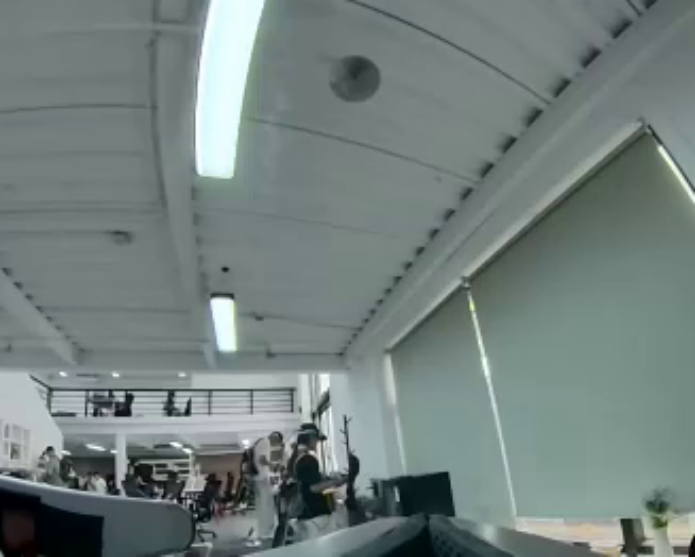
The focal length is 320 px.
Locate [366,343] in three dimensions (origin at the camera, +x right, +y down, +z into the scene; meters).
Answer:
(0.228, 0.816, 4.083)

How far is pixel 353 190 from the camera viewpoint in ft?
7.327

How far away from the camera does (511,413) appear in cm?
185.6

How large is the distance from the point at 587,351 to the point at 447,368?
143.5 centimetres

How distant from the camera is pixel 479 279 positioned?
7.982 ft

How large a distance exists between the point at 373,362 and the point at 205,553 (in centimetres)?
284.4

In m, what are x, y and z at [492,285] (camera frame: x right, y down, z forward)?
(1.072, 0.023, 2.279)

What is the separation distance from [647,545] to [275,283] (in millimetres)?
3395

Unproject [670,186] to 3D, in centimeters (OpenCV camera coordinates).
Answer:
(147.2, -56.2, 108.6)

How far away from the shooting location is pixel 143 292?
3.035 metres

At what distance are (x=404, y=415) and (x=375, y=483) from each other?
3.053ft

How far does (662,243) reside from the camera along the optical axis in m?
1.097

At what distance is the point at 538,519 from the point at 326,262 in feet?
8.525

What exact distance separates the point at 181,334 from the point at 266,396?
2.164m

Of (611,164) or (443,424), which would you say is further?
(443,424)

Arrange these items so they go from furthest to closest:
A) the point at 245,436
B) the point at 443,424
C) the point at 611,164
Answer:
the point at 245,436 > the point at 443,424 > the point at 611,164

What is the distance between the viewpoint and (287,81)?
1.588 metres

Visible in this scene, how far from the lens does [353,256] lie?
2857 mm

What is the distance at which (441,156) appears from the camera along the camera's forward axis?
2.002 meters

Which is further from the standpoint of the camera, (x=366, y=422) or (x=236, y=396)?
(x=236, y=396)

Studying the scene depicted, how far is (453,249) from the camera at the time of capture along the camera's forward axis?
2473mm

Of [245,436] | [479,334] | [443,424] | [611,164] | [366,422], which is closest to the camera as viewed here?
[611,164]
